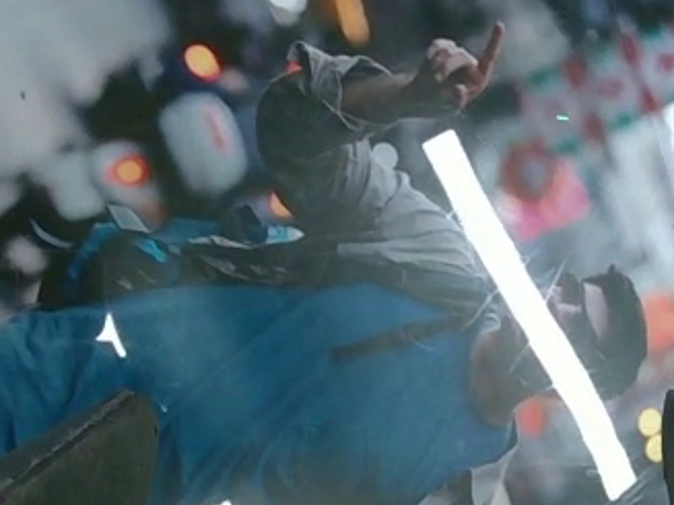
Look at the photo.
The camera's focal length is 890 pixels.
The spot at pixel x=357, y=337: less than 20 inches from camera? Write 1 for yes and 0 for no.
1
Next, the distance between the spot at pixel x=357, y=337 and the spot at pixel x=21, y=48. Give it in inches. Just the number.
4.4
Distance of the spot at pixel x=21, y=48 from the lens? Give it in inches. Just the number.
8.8
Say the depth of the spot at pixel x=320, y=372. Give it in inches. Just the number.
9.5
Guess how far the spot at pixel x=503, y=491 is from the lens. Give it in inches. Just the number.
10.1
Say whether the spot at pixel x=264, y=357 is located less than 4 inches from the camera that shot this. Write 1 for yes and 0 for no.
0
